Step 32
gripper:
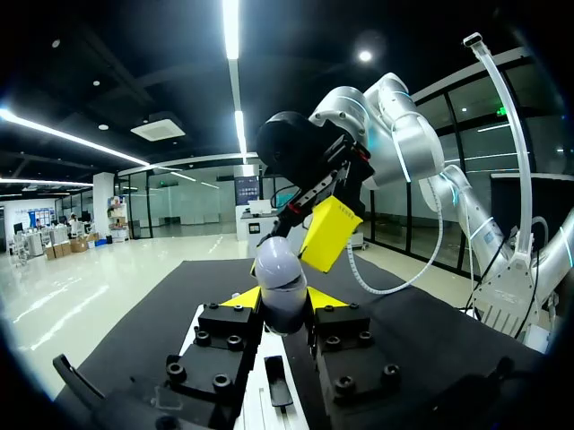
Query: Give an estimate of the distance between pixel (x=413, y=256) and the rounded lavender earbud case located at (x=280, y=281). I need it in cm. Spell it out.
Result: Two hundred eighty-nine centimetres
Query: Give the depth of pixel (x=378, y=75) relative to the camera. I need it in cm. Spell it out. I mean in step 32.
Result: One hundred ninety-three centimetres
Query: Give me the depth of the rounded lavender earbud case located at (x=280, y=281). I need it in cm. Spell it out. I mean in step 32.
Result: Nine centimetres
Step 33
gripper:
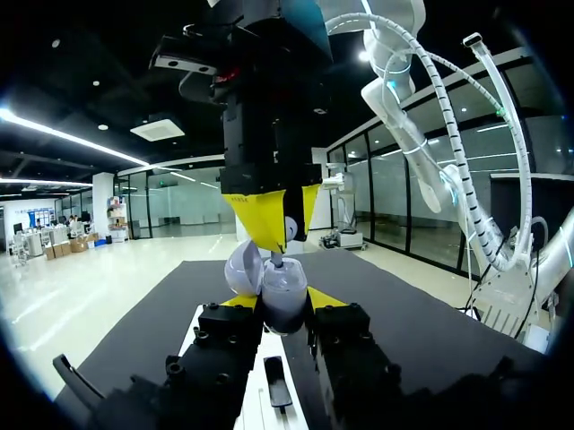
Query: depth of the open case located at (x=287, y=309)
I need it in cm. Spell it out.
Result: Ten centimetres
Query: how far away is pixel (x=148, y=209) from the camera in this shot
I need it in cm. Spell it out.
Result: Four hundred thirty-two centimetres
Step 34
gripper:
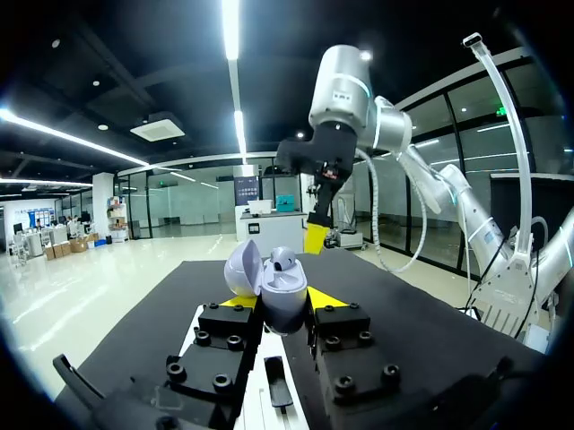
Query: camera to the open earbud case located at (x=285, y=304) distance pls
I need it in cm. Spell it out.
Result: Nine centimetres
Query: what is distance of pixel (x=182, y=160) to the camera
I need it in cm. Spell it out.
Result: Four hundred thirty-two centimetres
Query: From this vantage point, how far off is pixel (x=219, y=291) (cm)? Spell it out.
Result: Forty-three centimetres
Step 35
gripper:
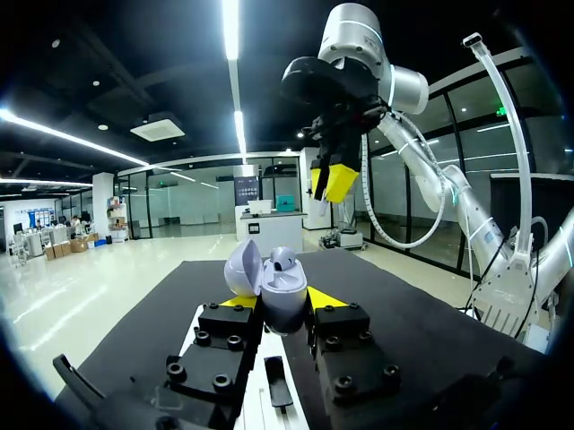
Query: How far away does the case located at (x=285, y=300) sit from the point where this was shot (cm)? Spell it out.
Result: Nine centimetres
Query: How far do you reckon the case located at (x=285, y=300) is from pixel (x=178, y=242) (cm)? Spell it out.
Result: Four hundred seventy-four centimetres
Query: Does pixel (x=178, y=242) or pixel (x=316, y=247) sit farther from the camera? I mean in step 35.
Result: Pixel (x=178, y=242)
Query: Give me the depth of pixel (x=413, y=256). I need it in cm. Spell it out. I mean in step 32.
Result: Two hundred twenty-eight centimetres
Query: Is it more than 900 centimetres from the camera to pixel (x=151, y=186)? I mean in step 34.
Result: Nope
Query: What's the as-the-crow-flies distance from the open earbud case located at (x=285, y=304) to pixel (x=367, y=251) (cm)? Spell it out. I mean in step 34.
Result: Two hundred ninety-nine centimetres
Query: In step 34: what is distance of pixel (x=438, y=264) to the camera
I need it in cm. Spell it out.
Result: One hundred seventy-seven centimetres
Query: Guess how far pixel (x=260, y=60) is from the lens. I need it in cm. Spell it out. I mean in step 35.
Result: One hundred seventy-four centimetres
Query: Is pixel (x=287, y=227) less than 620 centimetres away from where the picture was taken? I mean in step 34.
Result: Yep
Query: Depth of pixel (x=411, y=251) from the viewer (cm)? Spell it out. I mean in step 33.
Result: Two hundred thirty-seven centimetres
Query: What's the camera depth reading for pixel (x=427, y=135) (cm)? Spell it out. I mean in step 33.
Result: Two hundred centimetres
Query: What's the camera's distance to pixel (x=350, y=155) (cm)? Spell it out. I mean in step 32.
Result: Thirteen centimetres
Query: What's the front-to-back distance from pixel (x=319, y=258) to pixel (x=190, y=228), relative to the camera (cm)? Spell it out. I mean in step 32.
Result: Four hundred forty-five centimetres
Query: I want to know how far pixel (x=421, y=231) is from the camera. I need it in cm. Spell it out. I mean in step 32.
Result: Two hundred twenty-four centimetres
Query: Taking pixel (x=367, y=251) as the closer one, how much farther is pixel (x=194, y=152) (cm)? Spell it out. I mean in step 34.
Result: One hundred fifty-four centimetres
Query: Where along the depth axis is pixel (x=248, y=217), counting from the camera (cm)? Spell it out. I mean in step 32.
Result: Two hundred fifty-five centimetres
